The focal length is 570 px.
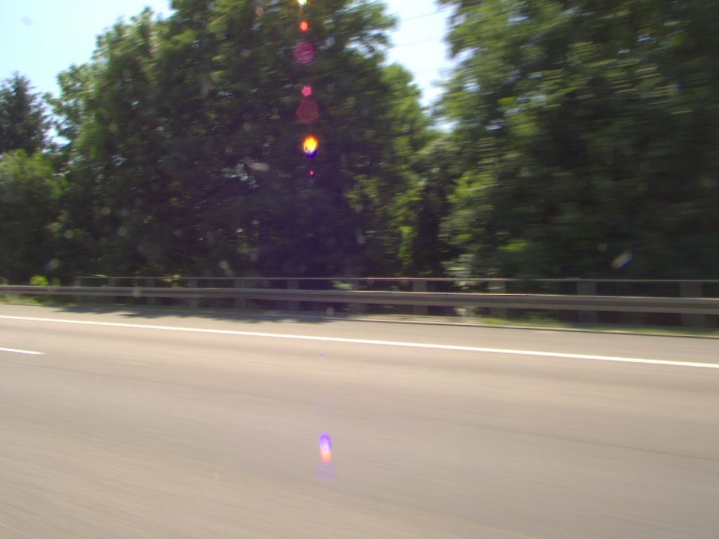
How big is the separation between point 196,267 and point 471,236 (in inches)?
484

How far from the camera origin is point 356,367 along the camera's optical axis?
28.3 ft

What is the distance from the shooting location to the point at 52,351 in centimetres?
1000

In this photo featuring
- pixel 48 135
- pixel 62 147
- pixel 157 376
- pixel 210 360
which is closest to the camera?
pixel 157 376

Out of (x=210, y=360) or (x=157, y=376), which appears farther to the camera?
(x=210, y=360)

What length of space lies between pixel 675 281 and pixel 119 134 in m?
22.8

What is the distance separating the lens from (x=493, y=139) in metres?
18.7

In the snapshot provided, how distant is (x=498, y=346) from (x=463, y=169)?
9.45 m

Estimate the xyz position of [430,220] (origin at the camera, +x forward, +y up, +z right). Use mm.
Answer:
(37514, 3086, 4556)

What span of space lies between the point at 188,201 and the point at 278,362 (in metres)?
18.7

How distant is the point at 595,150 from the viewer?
14.7 meters

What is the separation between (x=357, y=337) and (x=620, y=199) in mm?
7813

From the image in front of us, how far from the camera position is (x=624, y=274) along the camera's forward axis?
1540 centimetres

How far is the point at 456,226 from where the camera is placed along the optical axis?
22.2 metres

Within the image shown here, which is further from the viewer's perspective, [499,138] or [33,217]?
[33,217]

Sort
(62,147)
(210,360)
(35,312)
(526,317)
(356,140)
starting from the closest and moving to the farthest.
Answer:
(210,360), (526,317), (35,312), (356,140), (62,147)

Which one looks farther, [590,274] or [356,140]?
[356,140]

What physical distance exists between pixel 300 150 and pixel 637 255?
1463 centimetres

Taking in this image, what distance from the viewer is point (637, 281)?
1568 centimetres

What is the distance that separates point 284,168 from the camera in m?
23.2

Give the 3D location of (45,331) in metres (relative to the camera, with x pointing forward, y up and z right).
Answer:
(13.09, -1.43, -7.54)

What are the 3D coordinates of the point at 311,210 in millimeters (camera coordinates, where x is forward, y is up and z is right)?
(20826, 2094, -1791)

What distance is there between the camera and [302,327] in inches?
556
